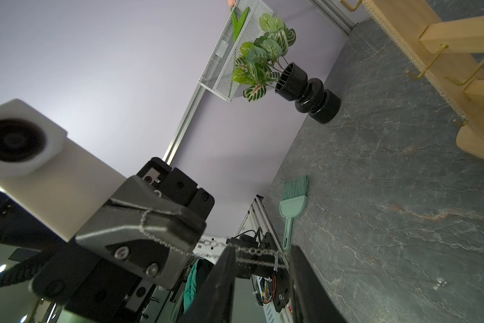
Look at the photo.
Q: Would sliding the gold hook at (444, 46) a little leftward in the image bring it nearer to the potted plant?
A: Yes.
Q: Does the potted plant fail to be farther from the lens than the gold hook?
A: No.
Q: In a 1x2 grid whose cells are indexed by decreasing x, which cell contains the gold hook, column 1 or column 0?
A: Column 0.
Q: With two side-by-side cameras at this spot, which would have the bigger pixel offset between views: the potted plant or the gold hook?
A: The gold hook.
